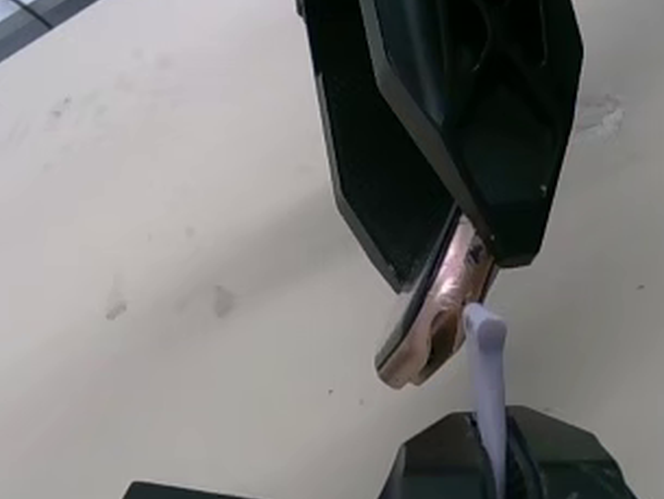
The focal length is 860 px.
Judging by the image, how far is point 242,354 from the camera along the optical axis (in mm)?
283

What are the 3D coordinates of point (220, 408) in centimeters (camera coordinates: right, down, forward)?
(-3.5, 5.0, 27.0)

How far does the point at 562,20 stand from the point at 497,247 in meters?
0.032

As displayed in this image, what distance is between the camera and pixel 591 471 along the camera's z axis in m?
0.073

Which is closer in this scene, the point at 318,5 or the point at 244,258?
the point at 318,5

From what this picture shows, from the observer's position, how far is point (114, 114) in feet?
1.610

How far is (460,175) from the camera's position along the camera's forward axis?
0.107 metres

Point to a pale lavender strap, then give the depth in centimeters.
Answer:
[486,384], 9.1 centimeters

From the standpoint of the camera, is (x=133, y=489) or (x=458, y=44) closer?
(x=458, y=44)

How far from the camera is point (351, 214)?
0.519 ft

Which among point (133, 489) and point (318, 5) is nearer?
point (318, 5)

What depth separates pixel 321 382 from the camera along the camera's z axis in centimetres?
25.6

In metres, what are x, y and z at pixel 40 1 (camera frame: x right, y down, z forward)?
(-0.269, -0.227, 0.857)

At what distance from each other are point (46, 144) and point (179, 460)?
0.298m

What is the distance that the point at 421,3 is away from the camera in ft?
0.360

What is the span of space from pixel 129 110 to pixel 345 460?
1.009 feet

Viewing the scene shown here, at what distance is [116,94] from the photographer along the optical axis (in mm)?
510

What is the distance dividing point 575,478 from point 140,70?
47.8 cm
